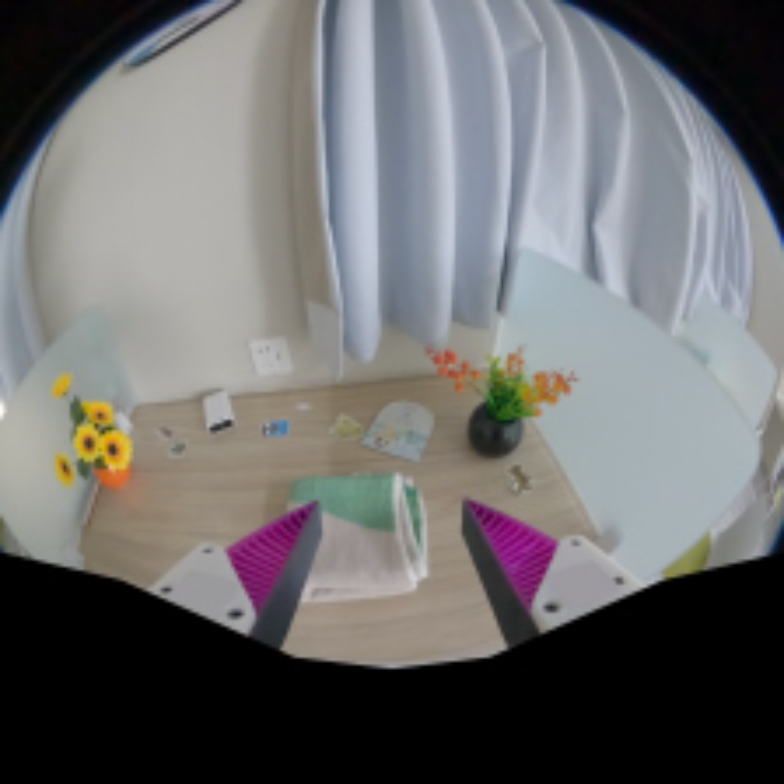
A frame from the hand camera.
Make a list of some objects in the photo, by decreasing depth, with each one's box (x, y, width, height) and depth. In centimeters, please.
1. white wall socket: [248, 336, 46, 38]; 62.5 cm
2. small sticker: [329, 413, 35, 28]; 59.4 cm
3. small sticker: [262, 420, 28, 18]; 59.1 cm
4. white rectangular device: [203, 392, 31, 42]; 58.7 cm
5. small sticker: [168, 441, 21, 17]; 52.5 cm
6. black vase: [469, 402, 56, 53]; 50.5 cm
7. small sticker: [504, 466, 28, 28]; 49.1 cm
8. orange flower plant: [427, 346, 151, 74]; 46.7 cm
9. green and white towel: [287, 472, 140, 130]; 40.6 cm

